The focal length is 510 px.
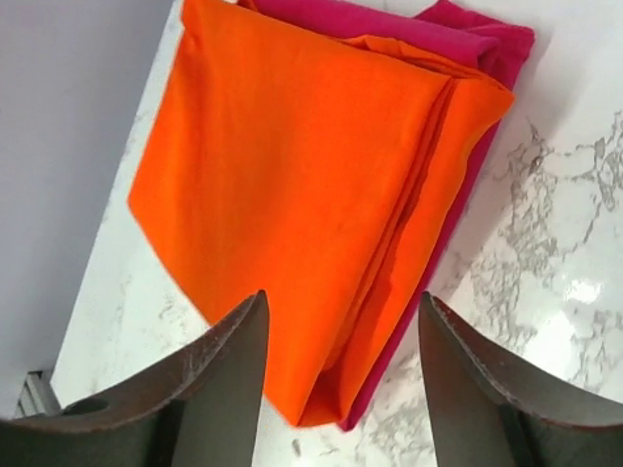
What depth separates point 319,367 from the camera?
0.254 metres

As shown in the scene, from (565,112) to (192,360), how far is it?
21.0 cm

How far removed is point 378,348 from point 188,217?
0.160m

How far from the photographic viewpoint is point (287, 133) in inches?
11.26

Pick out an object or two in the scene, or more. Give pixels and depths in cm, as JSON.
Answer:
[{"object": "crimson-magenta t-shirt", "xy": [455, 33], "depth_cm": 23.9}, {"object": "orange t-shirt", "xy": [299, 185], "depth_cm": 27.5}]

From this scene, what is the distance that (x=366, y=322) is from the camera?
0.260 metres

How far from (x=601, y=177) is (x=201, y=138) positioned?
24.5cm

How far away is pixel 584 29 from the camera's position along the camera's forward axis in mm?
229

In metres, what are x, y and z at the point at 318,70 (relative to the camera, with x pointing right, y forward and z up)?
(0.004, 0.267, 0.085)

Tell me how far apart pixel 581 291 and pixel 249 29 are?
235mm

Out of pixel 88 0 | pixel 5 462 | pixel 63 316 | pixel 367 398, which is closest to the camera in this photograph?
pixel 5 462

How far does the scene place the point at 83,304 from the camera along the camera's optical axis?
0.572m

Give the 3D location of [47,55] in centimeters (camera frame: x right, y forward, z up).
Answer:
(-25.0, 50.5, 16.9)

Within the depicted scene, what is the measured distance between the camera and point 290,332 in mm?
265

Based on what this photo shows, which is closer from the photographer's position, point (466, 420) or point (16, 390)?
point (466, 420)

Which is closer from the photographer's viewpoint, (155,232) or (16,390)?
(155,232)

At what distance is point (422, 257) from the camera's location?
0.240 metres

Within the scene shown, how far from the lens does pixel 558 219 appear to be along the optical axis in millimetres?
229
